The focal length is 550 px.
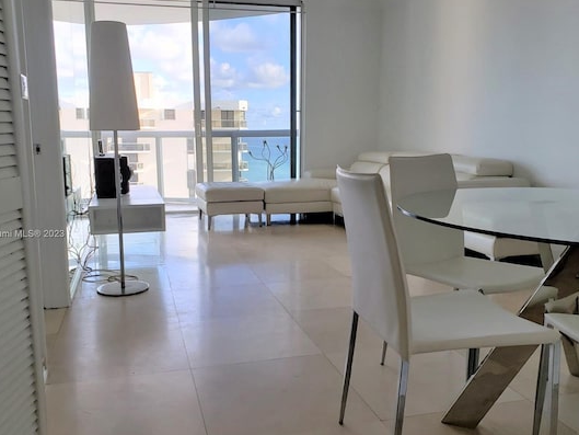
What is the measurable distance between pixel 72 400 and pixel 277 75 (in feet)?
17.4

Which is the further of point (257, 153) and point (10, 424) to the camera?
point (257, 153)

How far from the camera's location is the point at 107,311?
298 cm

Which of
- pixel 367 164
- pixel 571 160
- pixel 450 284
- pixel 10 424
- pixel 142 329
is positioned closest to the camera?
pixel 10 424

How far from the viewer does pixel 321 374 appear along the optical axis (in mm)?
2235

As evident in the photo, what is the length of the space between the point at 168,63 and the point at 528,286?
529 centimetres

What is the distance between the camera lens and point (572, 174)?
12.7 ft

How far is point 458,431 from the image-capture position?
1.82 meters

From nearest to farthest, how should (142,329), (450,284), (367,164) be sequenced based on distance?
(450,284) < (142,329) < (367,164)

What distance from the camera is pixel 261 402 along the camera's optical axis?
2.00 metres

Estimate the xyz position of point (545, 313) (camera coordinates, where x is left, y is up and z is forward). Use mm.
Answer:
(-801, -302, 1726)

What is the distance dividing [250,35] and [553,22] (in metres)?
3.51

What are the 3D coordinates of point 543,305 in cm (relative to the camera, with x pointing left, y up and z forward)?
(-83, -29, 181)

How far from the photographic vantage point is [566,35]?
3876mm

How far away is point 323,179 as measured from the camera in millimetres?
6221

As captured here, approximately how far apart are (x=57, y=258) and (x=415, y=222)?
1.90 metres

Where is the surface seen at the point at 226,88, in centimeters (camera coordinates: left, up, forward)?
(75, 152, 650)

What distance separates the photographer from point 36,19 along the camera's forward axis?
2.75m

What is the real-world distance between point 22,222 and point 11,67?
396 millimetres

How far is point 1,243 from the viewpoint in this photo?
1314 millimetres

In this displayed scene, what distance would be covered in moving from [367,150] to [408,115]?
0.89 m

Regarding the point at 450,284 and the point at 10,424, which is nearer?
the point at 10,424

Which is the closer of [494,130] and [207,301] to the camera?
[207,301]
